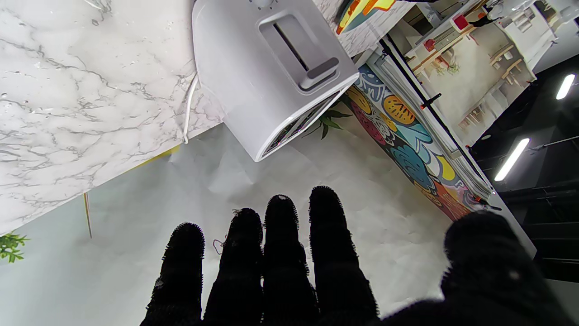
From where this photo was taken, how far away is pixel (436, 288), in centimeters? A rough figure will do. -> 97 centimeters
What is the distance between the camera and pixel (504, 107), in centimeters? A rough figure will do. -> 256 centimeters
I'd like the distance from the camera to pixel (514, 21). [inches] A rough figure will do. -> 142 inches
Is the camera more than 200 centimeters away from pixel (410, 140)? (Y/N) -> N
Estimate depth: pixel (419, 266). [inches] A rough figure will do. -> 38 inches
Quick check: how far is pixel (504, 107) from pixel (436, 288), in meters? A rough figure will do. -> 2.58 meters
